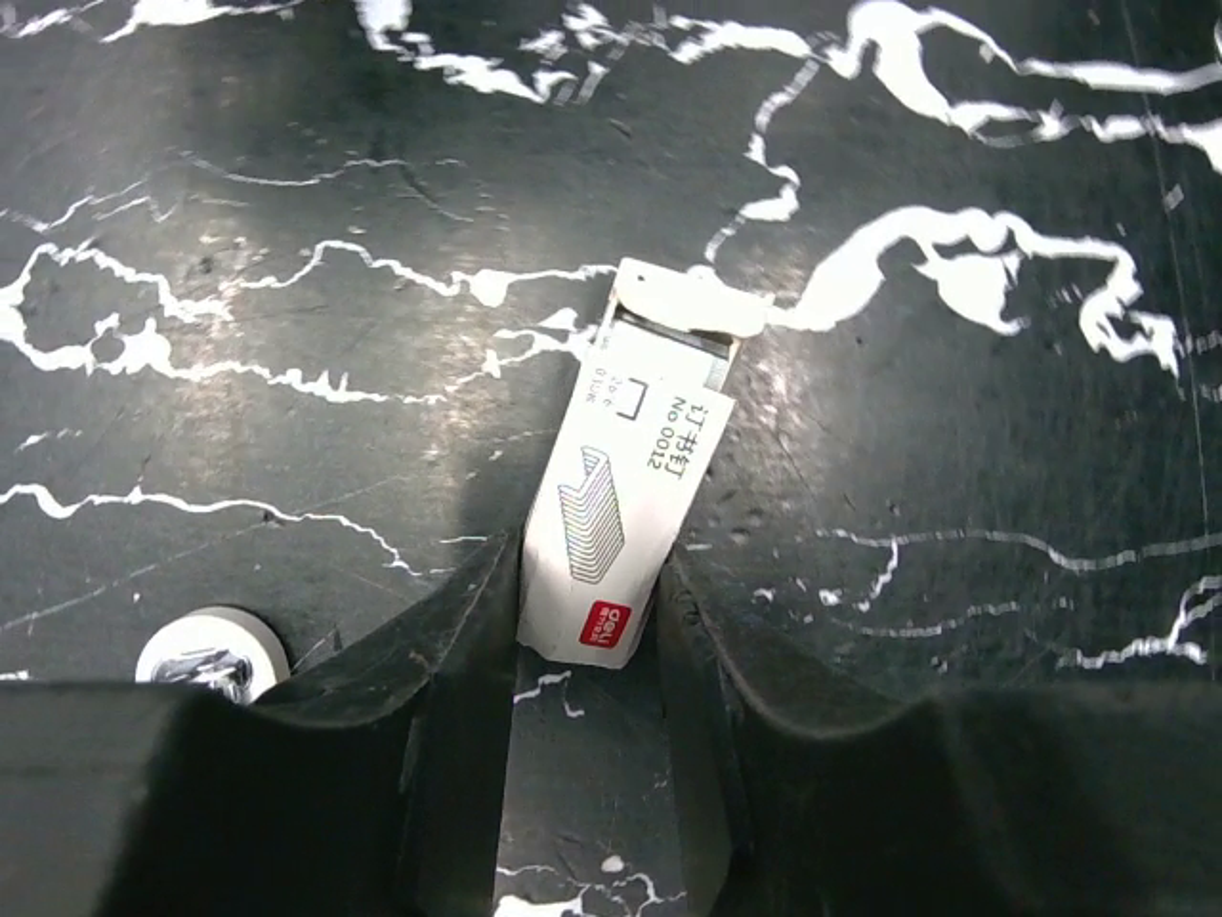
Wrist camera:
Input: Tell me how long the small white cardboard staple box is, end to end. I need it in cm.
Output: 7.7
